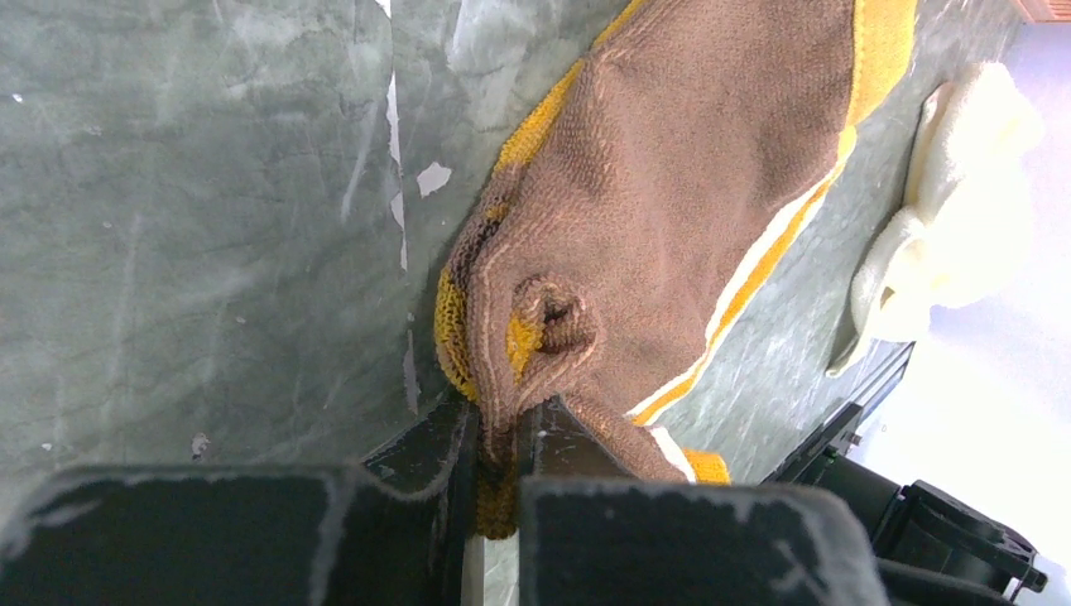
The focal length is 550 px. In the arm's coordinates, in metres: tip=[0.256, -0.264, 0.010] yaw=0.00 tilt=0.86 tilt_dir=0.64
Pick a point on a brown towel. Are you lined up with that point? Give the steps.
Brown towel: pixel (682, 190)
Spot straight below the gripper: (489, 357)
Error right in the image: about 0.058 m
Error up in the image: about 0.043 m
Image right, in the arm's axes = (cos(yaw), sin(yaw)) = (cos(0.00), sin(0.00)) = (1.000, 0.000)
Image up, in the arm's axes = (-sin(yaw), cos(yaw)) = (0.000, 1.000)
Move = error right * image right + error up * image up = 0.058 * (1.000, 0.000) + 0.043 * (0.000, 1.000) = (0.058, 0.043) m
Target = tip + move = (0.256, -0.264) + (0.058, 0.043) = (0.314, -0.221) m
Length of the move = sqrt(0.058^2 + 0.043^2) = 0.072 m
Lined up (within 0.02 m)? 0.072 >= 0.02, so no
